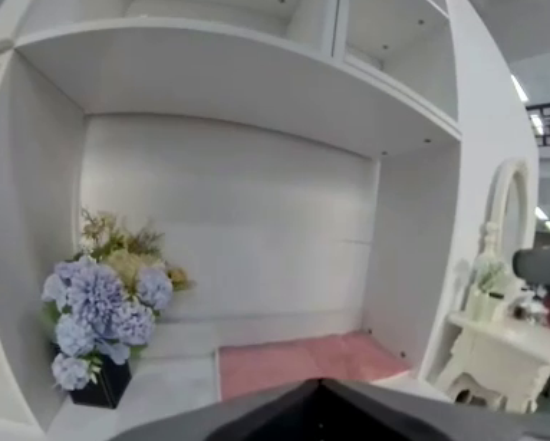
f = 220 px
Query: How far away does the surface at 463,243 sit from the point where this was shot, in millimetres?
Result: 696 mm
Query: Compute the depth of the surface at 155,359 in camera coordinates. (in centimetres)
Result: 37.4 cm
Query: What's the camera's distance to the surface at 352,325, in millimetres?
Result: 524 mm
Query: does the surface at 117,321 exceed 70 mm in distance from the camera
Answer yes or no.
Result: yes
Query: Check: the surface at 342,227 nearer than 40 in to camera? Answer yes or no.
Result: yes
